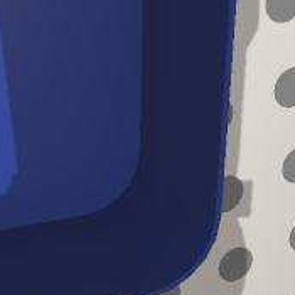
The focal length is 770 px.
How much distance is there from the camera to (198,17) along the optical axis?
13.74 inches

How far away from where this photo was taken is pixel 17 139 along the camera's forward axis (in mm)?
398

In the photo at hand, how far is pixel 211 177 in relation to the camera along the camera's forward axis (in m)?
0.36

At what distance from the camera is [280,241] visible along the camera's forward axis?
50.6 centimetres

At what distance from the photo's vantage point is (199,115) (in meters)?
0.36
